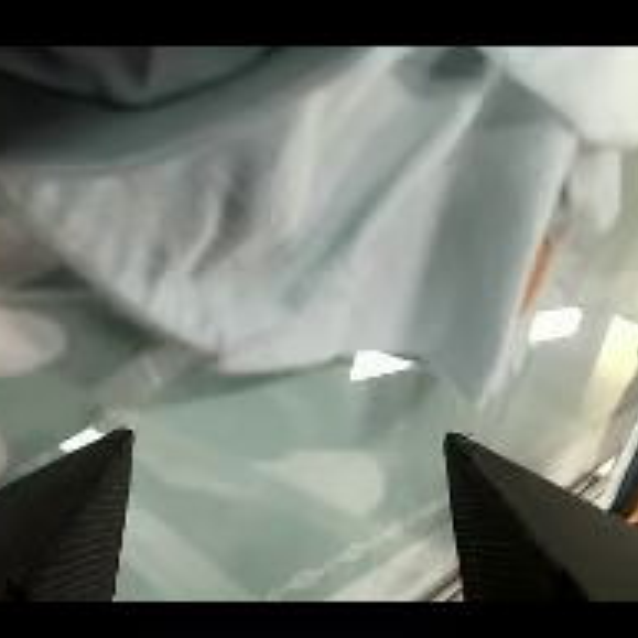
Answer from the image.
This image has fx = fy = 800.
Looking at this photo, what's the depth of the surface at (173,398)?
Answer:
18.8 centimeters
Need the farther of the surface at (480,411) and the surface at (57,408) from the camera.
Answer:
The surface at (480,411)
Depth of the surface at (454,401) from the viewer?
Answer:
34.6 centimeters
